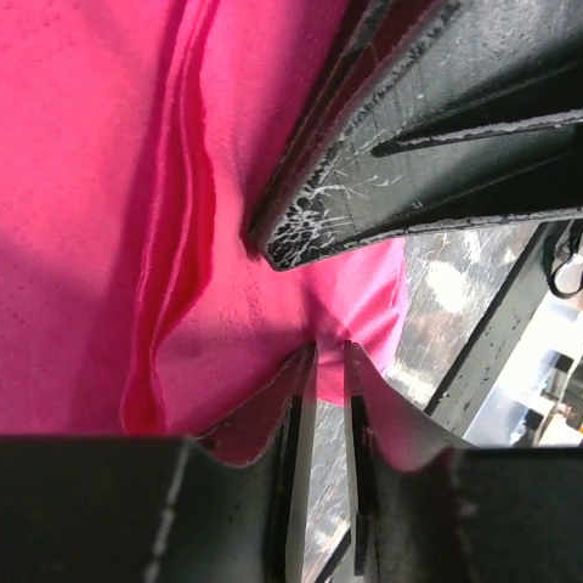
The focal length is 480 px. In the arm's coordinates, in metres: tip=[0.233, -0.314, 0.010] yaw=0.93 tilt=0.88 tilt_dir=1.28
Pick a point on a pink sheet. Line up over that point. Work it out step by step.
Pink sheet: at (112, 132)
Where the gripper would land: (325, 353)
Gap right in the picture ≈ -0.049 m
Gap up in the picture ≈ 0.079 m
Picture right, in the arm's axes = (cos(yaw), sin(yaw)) = (cos(0.93), sin(0.93)) = (0.598, 0.802)
Picture up, in the arm's axes = (-sin(yaw), cos(yaw)) = (-0.802, 0.598)
Move = gap right * picture right + gap up * picture up = -0.049 * (0.598, 0.802) + 0.079 * (-0.802, 0.598) = (-0.093, 0.008) m
Goal = tip + move = (0.233, -0.314) + (-0.093, 0.008) = (0.140, -0.306) m
Distance to move = sqrt((-0.093)^2 + 0.008^2) = 0.093 m
Lined up already (within 0.02 m)? 0.093 >= 0.02, so no
